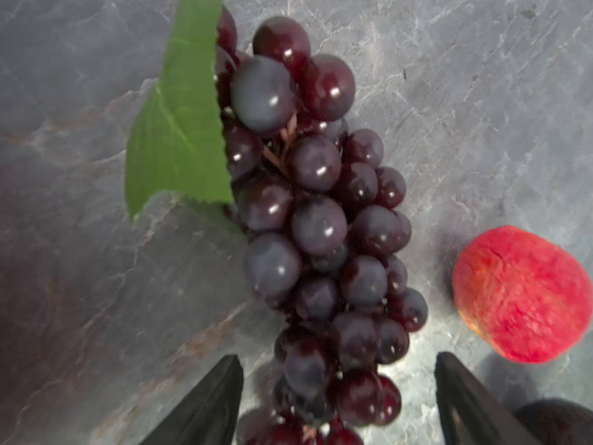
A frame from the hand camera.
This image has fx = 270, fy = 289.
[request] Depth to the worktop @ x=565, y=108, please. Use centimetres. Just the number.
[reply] 16.1
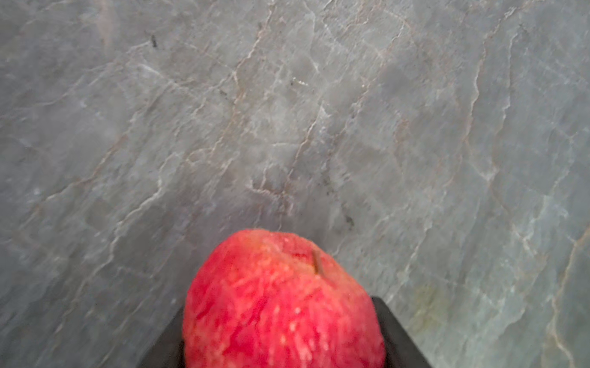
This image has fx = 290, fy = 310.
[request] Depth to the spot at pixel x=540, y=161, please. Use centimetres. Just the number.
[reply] 17.4
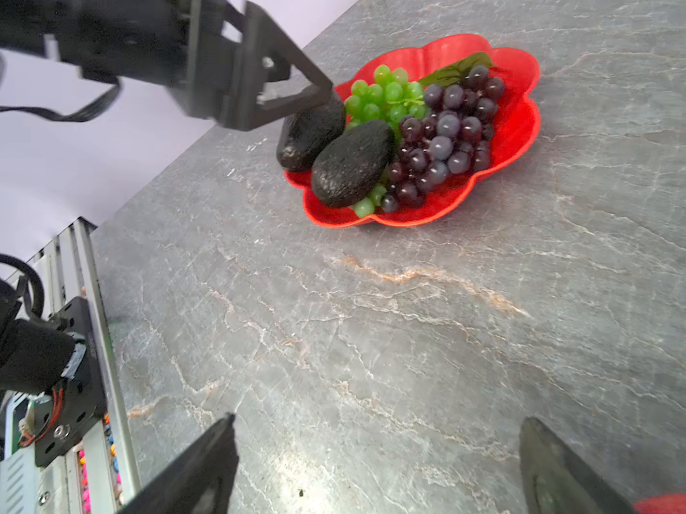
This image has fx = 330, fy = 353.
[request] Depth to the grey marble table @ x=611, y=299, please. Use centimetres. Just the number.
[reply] 20.0
